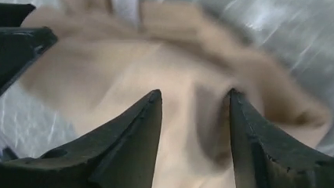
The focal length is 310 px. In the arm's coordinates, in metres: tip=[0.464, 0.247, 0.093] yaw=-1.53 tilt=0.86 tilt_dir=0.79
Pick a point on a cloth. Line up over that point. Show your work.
Cloth: pixel (195, 95)
Spot straight below the gripper: (216, 86)
Gap right in the image ≈ -0.008 m
Gap up in the image ≈ -0.005 m
Image right, in the arm's axes = (cos(yaw), sin(yaw)) = (cos(-1.53), sin(-1.53)) = (0.041, -0.999)
Image up, in the arm's axes = (-sin(yaw), cos(yaw)) = (0.999, 0.041)
Move = gap right × image right + gap up × image up = -0.008 × (0.041, -0.999) + (-0.005) × (0.999, 0.041) = (-0.005, 0.008) m
New position = tip + move = (0.464, 0.247) + (-0.005, 0.008) = (0.459, 0.255) m
Length of the move = √((-0.005)² + 0.008²) = 0.009 m
Lined up before moving (within 0.02 m)? 0.009 < 0.02, so yes
